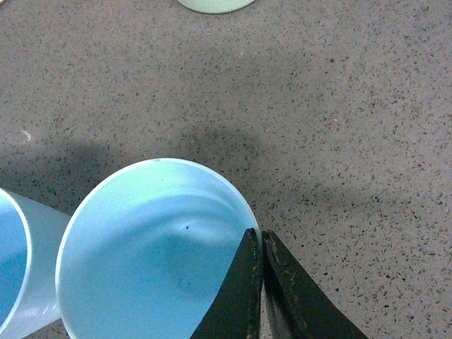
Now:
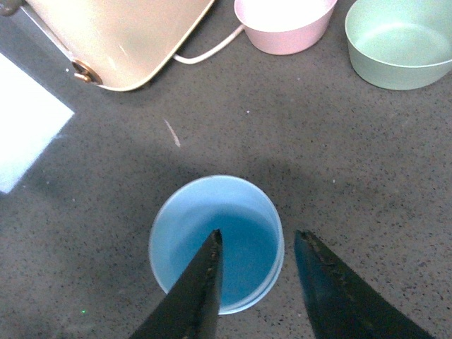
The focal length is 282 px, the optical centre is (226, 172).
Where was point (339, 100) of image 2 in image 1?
[162, 38]
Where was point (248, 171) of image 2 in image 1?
[68, 149]
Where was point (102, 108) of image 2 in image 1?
out of view
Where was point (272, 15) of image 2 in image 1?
out of view
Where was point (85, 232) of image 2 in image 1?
out of view
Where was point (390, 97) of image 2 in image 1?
[216, 23]
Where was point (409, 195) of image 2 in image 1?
[250, 131]
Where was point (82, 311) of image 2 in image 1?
out of view
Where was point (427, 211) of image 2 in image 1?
[270, 144]
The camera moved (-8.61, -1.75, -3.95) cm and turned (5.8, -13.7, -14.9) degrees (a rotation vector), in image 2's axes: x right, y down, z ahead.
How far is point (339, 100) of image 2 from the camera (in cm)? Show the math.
Match in image 1: (162, 38)
Lens distortion: small
With the camera's turn undone = (162, 38) rotated by (-5.8, 13.7, 14.9) degrees = (262, 70)
Parallax in x = 262 - 339 = -77 px
Pixels from centre = 262 - 226 = 36 px
Depth = (focal length * move right - pixels from centre * move ahead) / parallax = (282 * (-8.61) - 36 * (-3.95)) / (-77) = (-2428.02 - (-142.2)) / (-77) = -2285.82 / (-77) = 29.7 cm
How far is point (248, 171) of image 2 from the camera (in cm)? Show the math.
Match in image 1: (68, 149)
Lens distortion: small
With the camera's turn undone = (68, 149) rotated by (-5.8, 13.7, 14.9) degrees = (154, 151)
Parallax in x = 154 - 248 = -94 px
Pixels from centre = 154 - 226 = -72 px
Depth = (focal length * move right - pixels from centre * move ahead) / parallax = (282 * (-8.61) - (-72) * (-3.95)) / (-94) = (-2428.02 - 284.4) / (-94) = -2712.42 / (-94) = 28.9 cm
